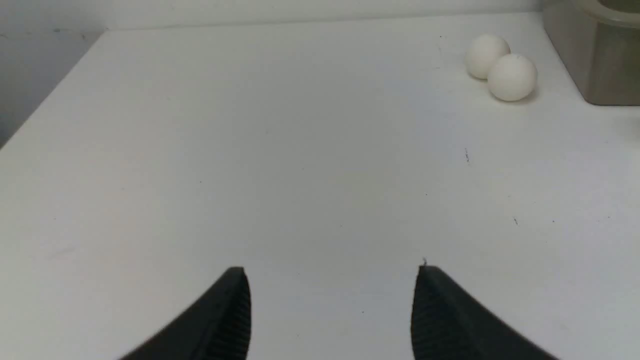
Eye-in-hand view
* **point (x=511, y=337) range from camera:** 8 cm.
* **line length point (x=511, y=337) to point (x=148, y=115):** 40 cm.
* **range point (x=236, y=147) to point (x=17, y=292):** 18 cm.
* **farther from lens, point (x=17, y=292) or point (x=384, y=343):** Point (x=17, y=292).
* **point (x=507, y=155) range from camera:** 35 cm.
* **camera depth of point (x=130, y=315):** 27 cm.
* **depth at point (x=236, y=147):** 38 cm.
